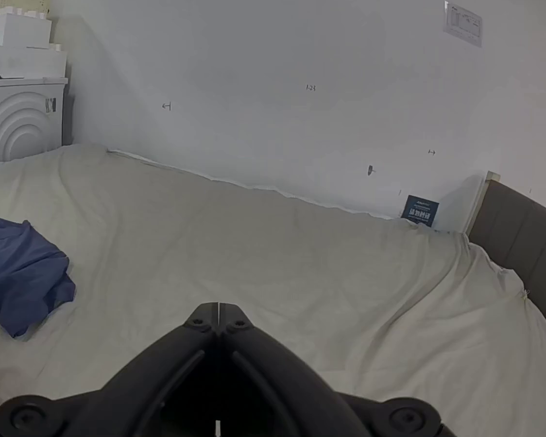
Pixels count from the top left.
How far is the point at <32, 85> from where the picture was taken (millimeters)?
approximately 811 millimeters
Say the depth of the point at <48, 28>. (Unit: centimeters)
approximately 79.5 centimeters
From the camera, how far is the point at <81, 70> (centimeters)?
approximately 110.1 centimeters
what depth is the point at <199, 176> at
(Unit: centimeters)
approximately 109.4 centimeters
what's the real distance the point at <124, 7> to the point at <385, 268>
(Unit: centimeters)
approximately 159.6 centimeters
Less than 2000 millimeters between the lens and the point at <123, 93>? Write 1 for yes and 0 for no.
1
